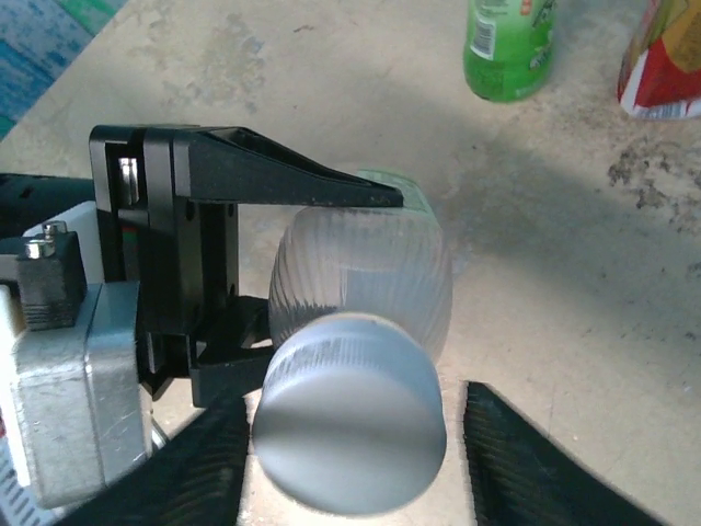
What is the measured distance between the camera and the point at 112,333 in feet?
0.299

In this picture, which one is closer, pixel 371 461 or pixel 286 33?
pixel 371 461

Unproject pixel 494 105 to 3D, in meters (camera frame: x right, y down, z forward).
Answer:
(0.121, -0.130, 0.359)

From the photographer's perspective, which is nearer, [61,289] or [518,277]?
[61,289]

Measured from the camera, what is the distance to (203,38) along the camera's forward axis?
1.576ft

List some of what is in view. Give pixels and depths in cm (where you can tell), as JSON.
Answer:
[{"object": "clear bottle", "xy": [360, 273]}, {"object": "white cap", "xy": [351, 429], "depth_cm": 8.3}]

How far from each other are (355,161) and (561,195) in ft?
0.558

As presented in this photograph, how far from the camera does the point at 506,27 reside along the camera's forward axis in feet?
0.938

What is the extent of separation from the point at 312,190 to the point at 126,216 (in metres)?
0.061

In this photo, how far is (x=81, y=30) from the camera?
22.66 inches

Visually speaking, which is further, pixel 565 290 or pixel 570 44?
pixel 570 44

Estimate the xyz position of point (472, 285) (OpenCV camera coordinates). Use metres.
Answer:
(0.091, 0.019, 0.322)

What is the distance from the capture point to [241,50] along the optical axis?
0.458m

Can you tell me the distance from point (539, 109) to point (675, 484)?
0.910 ft

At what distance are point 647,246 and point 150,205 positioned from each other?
31.6cm

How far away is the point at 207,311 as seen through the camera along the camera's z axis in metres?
0.177

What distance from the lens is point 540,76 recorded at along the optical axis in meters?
0.334

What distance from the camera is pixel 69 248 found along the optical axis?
9.3 centimetres
